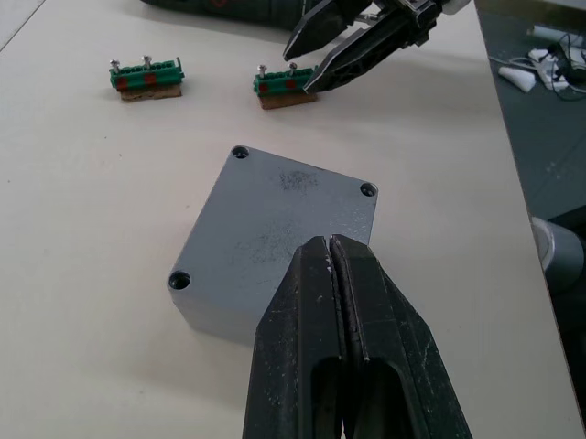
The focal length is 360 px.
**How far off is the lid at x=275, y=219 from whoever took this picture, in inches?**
6.0 inches

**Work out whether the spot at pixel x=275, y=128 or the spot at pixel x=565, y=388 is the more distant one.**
the spot at pixel x=275, y=128

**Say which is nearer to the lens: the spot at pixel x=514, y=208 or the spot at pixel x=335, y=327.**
the spot at pixel x=335, y=327

